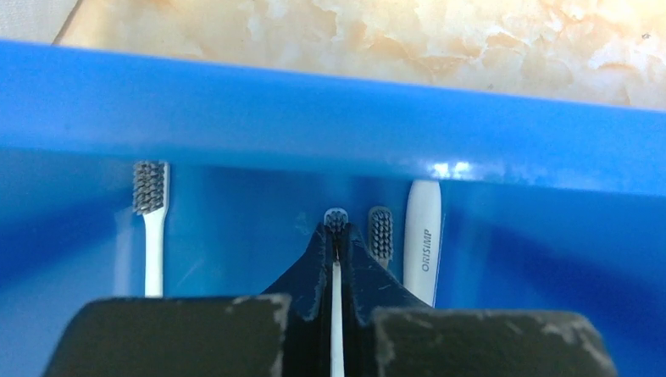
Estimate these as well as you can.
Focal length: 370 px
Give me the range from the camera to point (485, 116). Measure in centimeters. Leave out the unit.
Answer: 6.3
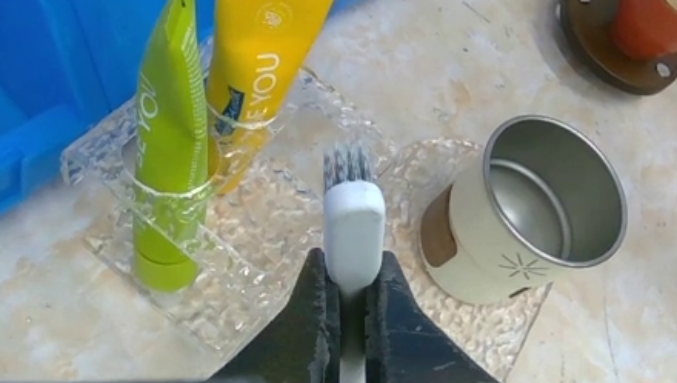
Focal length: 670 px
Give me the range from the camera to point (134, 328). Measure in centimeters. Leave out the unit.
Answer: 30.1
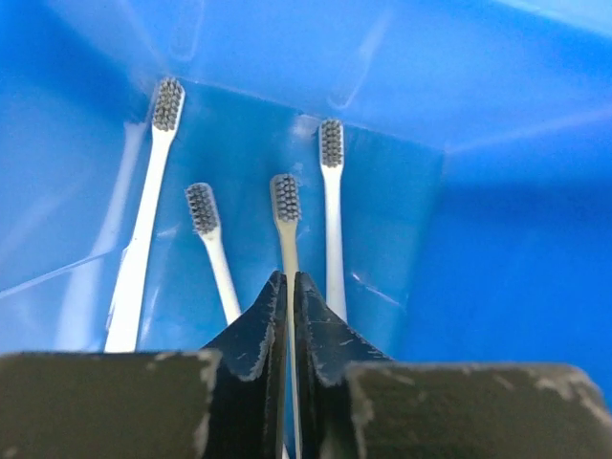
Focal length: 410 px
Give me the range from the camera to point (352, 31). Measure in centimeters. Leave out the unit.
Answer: 10.9
